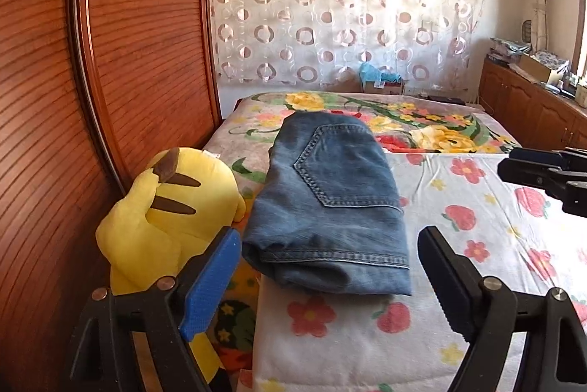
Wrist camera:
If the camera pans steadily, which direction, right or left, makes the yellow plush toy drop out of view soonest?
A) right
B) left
A
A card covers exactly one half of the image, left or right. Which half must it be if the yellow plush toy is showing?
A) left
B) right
B
